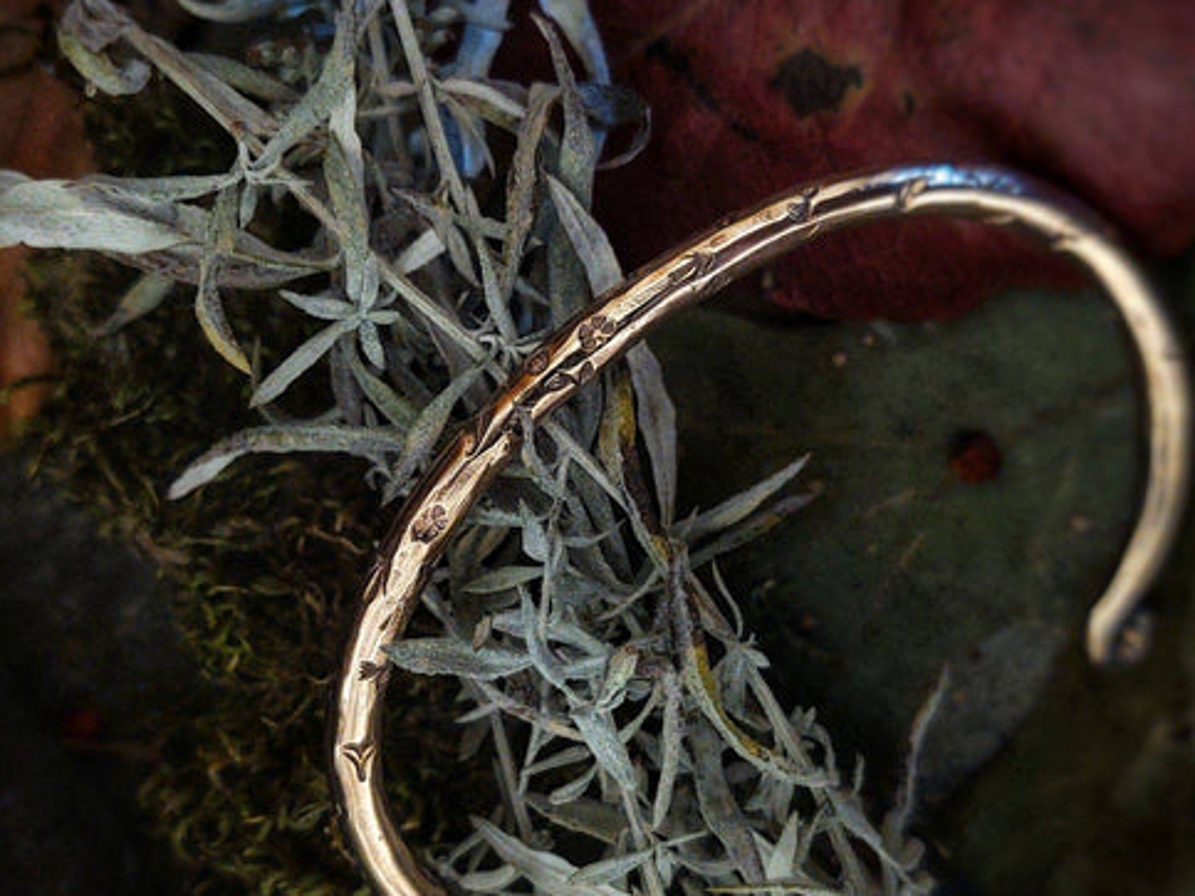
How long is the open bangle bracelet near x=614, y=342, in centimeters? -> 5.9
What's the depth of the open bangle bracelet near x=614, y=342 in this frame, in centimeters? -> 14.1
